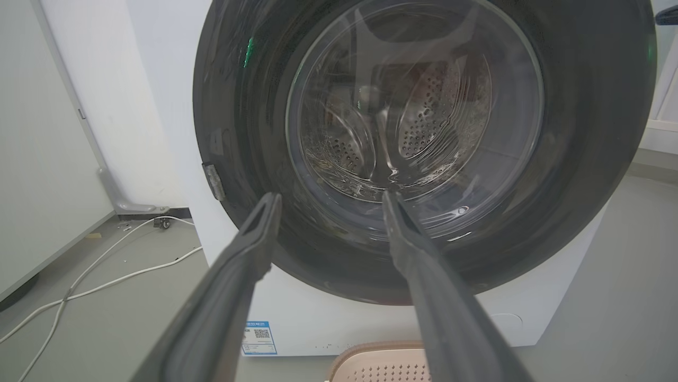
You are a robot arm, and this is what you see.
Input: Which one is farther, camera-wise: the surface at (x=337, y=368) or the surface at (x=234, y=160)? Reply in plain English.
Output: The surface at (x=337, y=368) is further away.
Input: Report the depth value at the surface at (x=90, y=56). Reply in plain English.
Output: It's roughly 31.4 in from the lens.
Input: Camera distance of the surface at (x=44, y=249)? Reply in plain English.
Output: It's roughly 29.7 in from the lens.
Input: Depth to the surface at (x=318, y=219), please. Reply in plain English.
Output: 14.5 in from the camera.
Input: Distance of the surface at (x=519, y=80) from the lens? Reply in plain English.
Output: It's about 11.6 in away.
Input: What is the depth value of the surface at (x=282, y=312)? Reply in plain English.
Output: Around 18.3 in.
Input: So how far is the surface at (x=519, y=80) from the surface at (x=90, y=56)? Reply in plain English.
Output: Estimated: 45.7 in.
